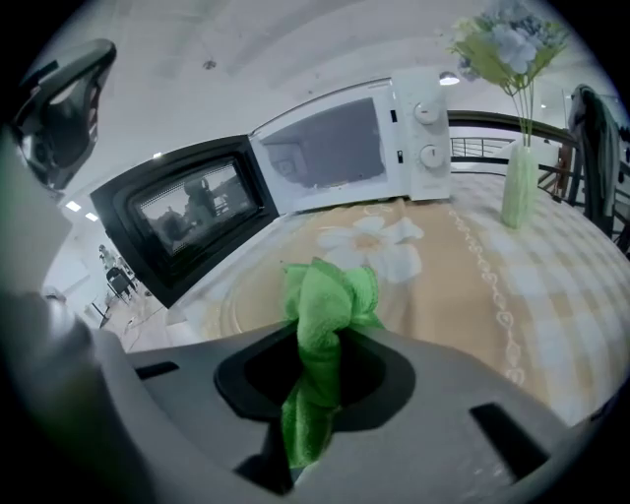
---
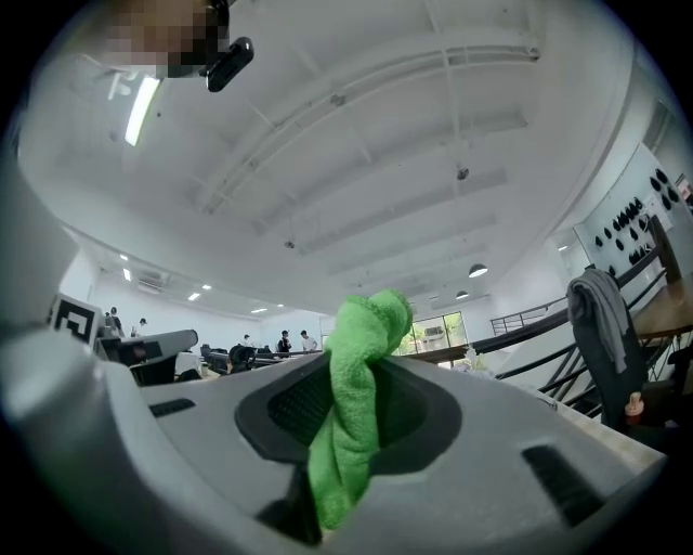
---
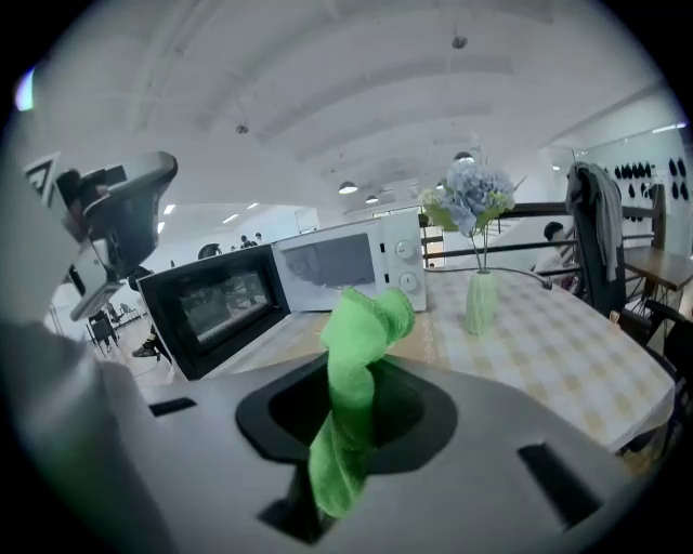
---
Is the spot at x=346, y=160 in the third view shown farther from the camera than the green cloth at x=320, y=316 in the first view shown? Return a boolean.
True
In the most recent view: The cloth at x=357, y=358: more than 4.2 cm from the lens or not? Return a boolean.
True
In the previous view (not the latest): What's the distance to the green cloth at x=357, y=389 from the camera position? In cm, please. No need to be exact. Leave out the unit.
8
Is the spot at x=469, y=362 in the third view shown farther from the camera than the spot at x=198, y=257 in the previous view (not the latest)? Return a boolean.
False
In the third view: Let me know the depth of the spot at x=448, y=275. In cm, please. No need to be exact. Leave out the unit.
61
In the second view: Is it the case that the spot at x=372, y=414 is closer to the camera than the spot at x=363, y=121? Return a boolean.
True
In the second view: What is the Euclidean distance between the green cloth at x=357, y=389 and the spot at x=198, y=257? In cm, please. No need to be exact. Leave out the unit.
379
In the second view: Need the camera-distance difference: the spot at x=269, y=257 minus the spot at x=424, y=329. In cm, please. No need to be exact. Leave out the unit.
-174
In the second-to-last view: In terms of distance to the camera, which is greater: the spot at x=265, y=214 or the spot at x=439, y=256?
spot at x=439, y=256
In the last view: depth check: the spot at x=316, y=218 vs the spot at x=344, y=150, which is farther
spot at x=316, y=218
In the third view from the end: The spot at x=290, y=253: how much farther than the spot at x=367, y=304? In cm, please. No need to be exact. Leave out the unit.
14
